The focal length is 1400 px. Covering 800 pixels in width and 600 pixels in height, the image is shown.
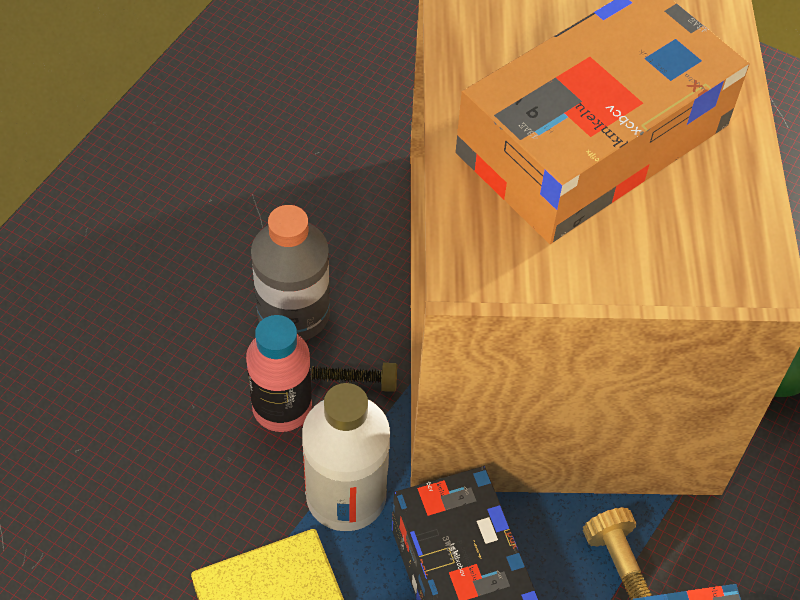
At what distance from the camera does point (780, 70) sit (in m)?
1.32

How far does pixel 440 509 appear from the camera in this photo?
0.99m

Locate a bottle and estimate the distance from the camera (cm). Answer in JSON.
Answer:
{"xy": [346, 459], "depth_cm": 96.1}

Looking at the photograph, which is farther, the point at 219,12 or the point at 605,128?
the point at 219,12

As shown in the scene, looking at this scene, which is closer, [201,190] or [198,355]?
[198,355]

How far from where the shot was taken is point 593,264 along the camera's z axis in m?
0.88

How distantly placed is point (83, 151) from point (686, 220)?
0.58 metres

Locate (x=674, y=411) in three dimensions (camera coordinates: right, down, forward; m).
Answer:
(0.189, 0.077, 0.962)

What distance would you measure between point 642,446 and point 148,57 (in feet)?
5.20

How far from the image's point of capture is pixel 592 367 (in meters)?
0.91

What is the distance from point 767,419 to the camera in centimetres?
111.4

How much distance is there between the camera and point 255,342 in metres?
1.03

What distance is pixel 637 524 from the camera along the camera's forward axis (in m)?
1.06

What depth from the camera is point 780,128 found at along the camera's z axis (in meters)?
1.28

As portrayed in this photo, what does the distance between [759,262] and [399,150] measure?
1.455ft

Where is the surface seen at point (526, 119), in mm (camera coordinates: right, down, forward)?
(78, -112, 865)

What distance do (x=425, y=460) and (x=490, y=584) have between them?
11.2 centimetres

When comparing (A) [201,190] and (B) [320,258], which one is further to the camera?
(A) [201,190]
